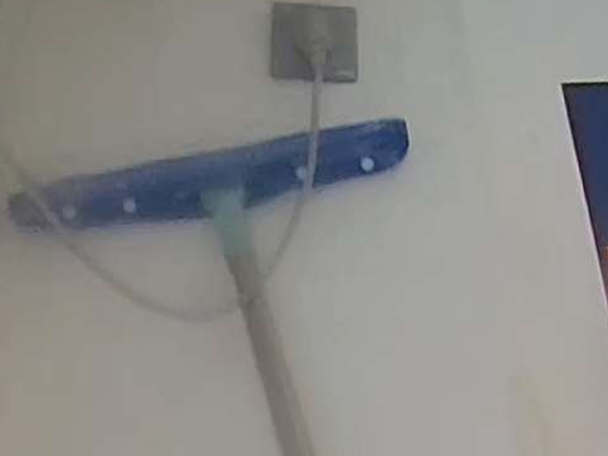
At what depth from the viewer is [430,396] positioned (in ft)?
2.347

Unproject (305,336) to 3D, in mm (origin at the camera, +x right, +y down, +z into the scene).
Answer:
(1, 94, 727)

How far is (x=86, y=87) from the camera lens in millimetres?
818

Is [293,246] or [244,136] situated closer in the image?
[293,246]

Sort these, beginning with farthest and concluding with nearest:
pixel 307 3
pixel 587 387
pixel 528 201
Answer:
pixel 307 3, pixel 528 201, pixel 587 387

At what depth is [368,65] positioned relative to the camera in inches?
32.78

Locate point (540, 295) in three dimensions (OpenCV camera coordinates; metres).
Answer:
(0.204, 0.059, 0.732)

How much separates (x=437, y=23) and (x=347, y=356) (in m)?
0.354

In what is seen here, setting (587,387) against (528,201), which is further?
(528,201)

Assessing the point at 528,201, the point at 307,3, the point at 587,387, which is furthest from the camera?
the point at 307,3

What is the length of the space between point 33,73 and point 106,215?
0.185 metres

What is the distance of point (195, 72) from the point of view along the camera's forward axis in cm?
82.8

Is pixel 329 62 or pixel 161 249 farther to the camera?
pixel 329 62

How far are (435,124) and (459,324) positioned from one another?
197 millimetres

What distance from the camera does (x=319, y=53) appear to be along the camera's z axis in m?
0.791

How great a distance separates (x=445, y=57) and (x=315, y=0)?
0.141 metres

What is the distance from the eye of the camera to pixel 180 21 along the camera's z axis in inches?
32.58

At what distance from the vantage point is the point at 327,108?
31.62 inches

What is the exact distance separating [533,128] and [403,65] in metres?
0.139

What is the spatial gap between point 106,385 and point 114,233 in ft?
0.485

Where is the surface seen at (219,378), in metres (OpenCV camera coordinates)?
(-0.083, 0.148, 0.820)

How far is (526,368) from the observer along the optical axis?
712 millimetres

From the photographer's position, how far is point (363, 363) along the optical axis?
2.384 ft
